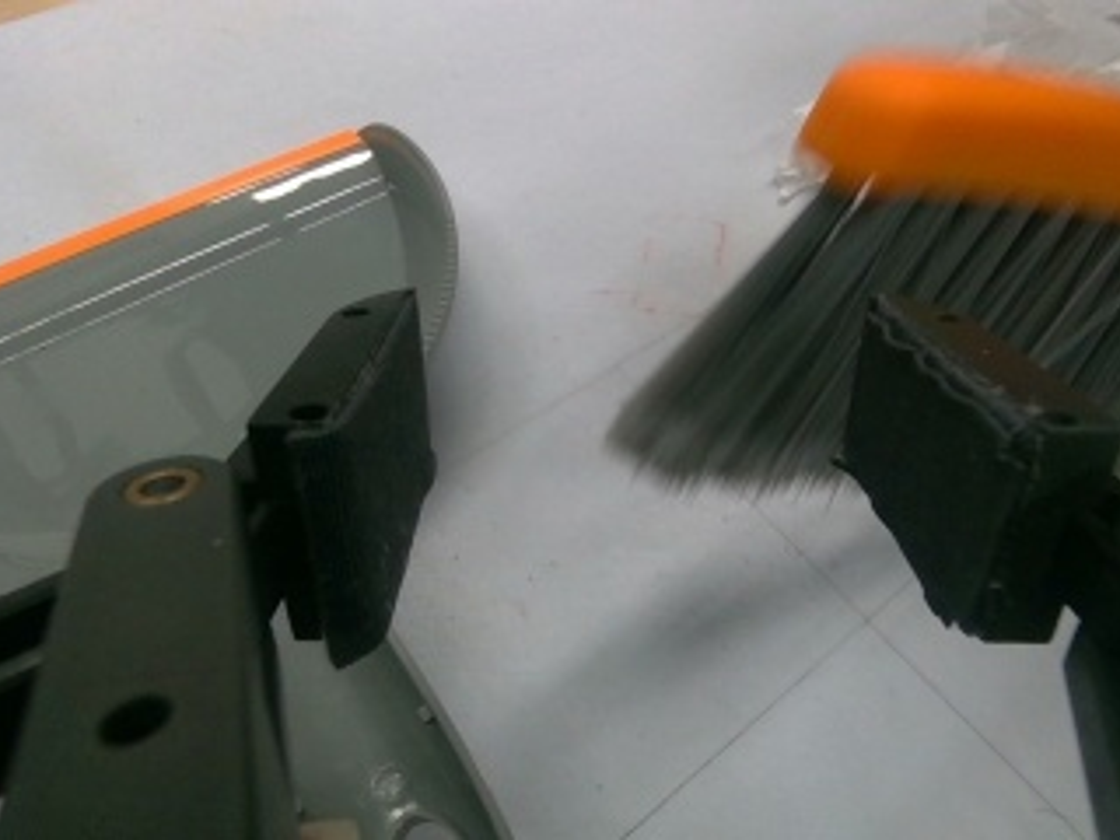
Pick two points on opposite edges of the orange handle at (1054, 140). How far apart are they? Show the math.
Physical size ≈ 1.7 cm
Edges: (1046, 200), (1064, 79)
Size in pixels = √((1064 − 1046)² + (200 − 79)²) = 122 px
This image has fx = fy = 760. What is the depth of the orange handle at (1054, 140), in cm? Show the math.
Depth = focal length × physical size ÷ size in pixels = 760 × 1.7 ÷ 122 = 10.6 cm
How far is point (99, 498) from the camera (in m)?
0.07
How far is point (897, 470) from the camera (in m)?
0.10
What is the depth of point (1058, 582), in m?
0.08
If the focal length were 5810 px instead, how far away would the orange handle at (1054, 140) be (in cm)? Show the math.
Depth = focal length × physical size ÷ size in pixels = 5810 × 1.7 ÷ 122 = 81.0 cm
